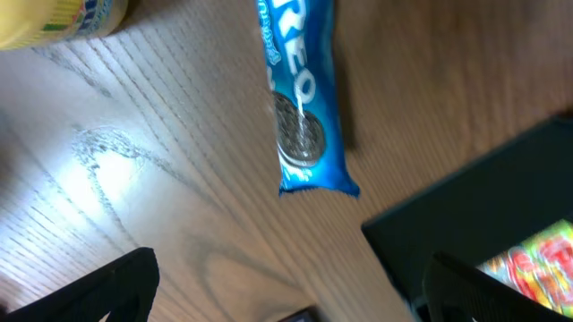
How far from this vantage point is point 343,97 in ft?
0.65

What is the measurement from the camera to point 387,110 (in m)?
0.21

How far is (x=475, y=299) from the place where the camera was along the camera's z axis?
0.225ft

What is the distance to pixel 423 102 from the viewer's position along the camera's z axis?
208 mm

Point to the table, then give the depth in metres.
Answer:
[103,156], 0.189 metres

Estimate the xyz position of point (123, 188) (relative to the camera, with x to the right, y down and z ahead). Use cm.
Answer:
(-11.6, 1.9, 20.2)

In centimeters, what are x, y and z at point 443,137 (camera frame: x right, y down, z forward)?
(12.0, -1.9, 22.4)

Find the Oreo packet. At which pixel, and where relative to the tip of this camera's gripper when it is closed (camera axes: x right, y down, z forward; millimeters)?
(303, 97), offset (8, -66, 53)

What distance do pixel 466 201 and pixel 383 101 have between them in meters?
0.10

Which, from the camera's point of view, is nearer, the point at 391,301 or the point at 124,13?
the point at 124,13

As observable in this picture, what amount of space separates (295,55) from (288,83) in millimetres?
15

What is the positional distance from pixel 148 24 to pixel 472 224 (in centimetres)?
23.9

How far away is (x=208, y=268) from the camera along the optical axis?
245 millimetres

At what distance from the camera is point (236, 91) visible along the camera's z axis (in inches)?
7.28

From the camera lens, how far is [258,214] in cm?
22.8

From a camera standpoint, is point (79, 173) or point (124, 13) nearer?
point (124, 13)

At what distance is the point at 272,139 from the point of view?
0.20m

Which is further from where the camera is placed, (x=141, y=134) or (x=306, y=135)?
(x=141, y=134)
